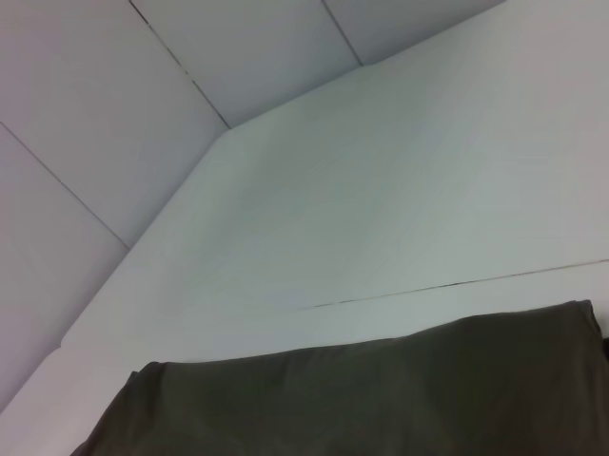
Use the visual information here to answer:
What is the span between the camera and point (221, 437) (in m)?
0.499

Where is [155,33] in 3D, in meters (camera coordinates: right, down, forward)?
(-0.315, -0.403, 1.187)

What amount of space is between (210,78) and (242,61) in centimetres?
9.8

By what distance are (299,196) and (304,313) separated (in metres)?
0.257

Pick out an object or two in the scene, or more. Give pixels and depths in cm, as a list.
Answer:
- pale panelled wall [144, 114]: 115.1 cm

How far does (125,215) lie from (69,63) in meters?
0.288

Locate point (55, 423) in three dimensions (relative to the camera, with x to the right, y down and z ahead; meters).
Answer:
(-0.316, 0.240, 0.723)

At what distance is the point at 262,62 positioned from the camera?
114.0 cm

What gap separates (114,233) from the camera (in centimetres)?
107.4

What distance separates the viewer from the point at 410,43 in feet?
3.231

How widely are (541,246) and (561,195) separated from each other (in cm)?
5.9

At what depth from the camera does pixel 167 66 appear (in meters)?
1.206

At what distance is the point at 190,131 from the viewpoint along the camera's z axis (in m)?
1.236

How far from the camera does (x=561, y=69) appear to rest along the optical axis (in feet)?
2.062

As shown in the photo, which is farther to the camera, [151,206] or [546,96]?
[151,206]

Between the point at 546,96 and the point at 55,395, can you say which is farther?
the point at 55,395

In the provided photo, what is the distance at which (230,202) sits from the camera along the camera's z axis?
0.939m

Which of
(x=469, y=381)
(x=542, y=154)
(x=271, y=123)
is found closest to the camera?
(x=469, y=381)
